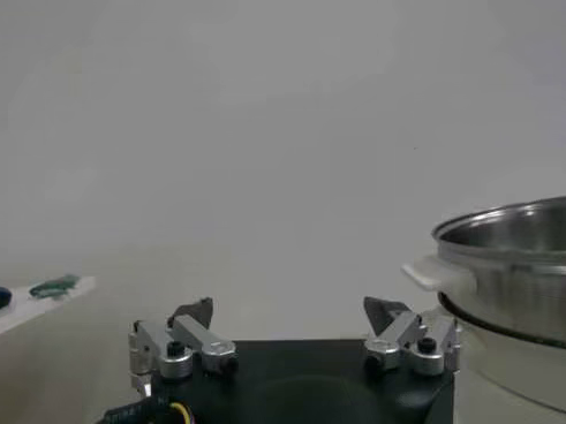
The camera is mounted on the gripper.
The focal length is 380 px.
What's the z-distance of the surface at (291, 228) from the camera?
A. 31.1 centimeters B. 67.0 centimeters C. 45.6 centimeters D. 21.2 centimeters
B
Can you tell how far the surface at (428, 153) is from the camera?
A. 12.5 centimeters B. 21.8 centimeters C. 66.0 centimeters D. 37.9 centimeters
C
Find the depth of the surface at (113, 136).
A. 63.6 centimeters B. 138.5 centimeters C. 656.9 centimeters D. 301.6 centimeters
A
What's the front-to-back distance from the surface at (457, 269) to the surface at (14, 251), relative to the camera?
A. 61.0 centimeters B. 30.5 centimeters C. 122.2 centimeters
B
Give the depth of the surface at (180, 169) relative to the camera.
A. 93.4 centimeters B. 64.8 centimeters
B
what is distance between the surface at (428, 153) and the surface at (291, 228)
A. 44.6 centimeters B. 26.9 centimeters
B
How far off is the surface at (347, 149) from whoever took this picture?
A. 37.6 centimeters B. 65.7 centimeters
B
